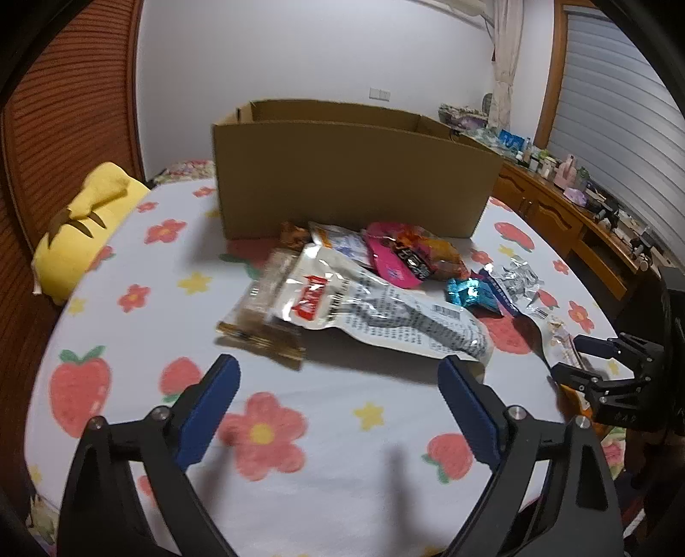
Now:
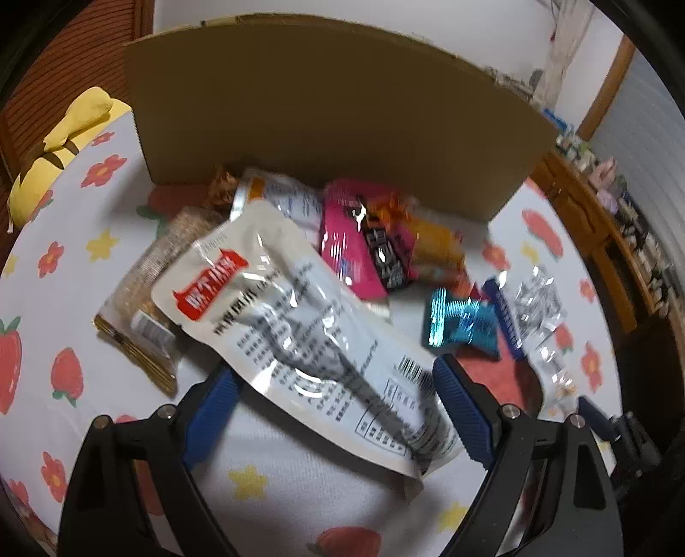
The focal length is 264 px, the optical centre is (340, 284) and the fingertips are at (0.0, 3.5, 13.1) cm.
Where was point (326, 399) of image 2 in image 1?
[407, 335]
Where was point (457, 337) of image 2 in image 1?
[469, 300]
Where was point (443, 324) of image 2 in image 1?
[458, 296]
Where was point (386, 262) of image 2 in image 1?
[416, 265]
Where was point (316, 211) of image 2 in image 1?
[363, 244]
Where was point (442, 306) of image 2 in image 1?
[455, 287]
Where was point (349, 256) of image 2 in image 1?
[392, 266]
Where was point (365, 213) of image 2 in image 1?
[393, 241]
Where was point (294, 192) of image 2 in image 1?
[345, 234]
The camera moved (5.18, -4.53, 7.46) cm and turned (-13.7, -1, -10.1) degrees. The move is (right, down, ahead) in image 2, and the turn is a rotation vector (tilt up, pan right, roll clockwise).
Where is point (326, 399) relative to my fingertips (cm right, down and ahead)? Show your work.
In image 1: (407, 335)
Lens distortion: small
Without the rotation = (407, 335) rotated by (13.7, 1, 10.1) degrees = (406, 283)
Parallax in y = 283 - 399 = -116 px
Pixels from centre = 283 - 284 = -1 px
Depth = (focal length * move down - pixels from centre * move ahead) / parallax = (264 * (-4.53) - (-1) * 7.46) / (-116) = (-1195.92 - (-7.46)) / (-116) = -1188.46 / (-116) = 10.2 cm
Right of the camera ~ -0.6 cm
Down from the camera ~ 4.8 cm
From the fingertips = (right, down, depth) - fingertips = (-0.6, 4.8, 10.2) - (0.0, 3.5, 13.1) = (-0.6, 1.3, -2.9) cm
Between the fingers? maybe
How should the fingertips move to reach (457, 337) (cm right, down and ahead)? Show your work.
In image 1: (469, 300)
Lens distortion: small
Without the rotation = (469, 300) rotated by (13.7, 1, 10.1) degrees = (476, 260)
Parallax in y = 260 - 337 = -77 px
Pixels from centre = 260 - 284 = -24 px
Depth = (focal length * move down - pixels from centre * move ahead) / parallax = (264 * (-4.53) - (-24) * 7.46) / (-77) = (-1195.92 - (-179.04)) / (-77) = -1016.88 / (-77) = 13.2 cm
Right of the camera ~ 6.4 cm
Down from the camera ~ 2.9 cm
From the fingertips = (right, down, depth) - fingertips = (6.4, 2.9, 13.2) - (0.0, 3.5, 13.1) = (6.4, -0.6, 0.1) cm
Between the fingers? no
